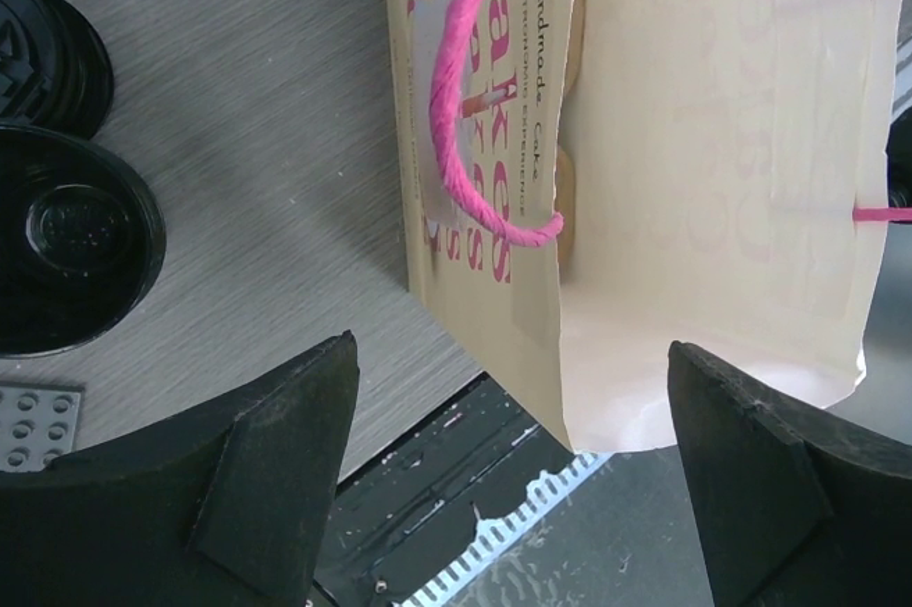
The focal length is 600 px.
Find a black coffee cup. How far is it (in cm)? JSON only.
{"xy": [47, 225], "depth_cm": 30.1}
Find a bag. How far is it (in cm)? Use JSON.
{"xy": [736, 159], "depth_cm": 24.9}
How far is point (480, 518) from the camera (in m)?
0.460
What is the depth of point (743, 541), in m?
0.099
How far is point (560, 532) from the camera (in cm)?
49.0
